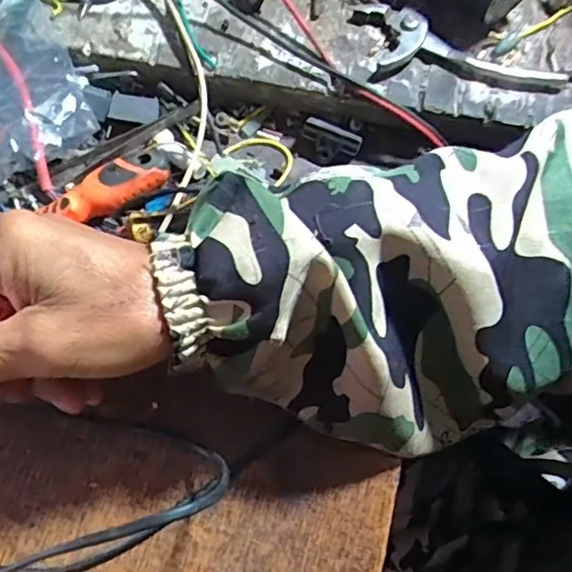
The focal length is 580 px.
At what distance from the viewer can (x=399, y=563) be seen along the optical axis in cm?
56.9

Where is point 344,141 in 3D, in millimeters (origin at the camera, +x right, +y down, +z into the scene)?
(36, -89, 367)

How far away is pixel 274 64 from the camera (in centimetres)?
36.7

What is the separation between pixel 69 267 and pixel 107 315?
0.99 inches

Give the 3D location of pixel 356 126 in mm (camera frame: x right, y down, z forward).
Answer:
(44, -101, 377)

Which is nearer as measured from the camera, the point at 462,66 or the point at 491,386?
the point at 491,386

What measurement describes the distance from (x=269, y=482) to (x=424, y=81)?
25.7 cm

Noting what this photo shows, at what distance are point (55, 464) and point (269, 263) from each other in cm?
17.1

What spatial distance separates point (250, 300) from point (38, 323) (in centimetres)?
8.5

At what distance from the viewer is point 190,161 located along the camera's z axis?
0.359 meters

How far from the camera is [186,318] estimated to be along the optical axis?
0.236 m

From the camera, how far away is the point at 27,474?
0.298 metres

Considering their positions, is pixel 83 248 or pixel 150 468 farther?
pixel 150 468

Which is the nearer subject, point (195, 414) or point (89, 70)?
point (195, 414)

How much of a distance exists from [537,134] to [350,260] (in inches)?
5.29

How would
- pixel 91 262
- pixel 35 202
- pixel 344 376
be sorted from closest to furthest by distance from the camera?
pixel 91 262 < pixel 344 376 < pixel 35 202

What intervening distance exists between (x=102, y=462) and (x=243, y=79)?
24.0cm

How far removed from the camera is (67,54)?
35.5cm

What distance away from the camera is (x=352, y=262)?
25.0 cm

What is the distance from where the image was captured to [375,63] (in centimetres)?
36.8

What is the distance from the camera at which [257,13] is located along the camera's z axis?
0.378 meters

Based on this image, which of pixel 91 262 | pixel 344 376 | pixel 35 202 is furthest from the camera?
pixel 35 202

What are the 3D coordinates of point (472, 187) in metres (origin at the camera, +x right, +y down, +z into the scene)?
(0.090, -0.047, 0.290)
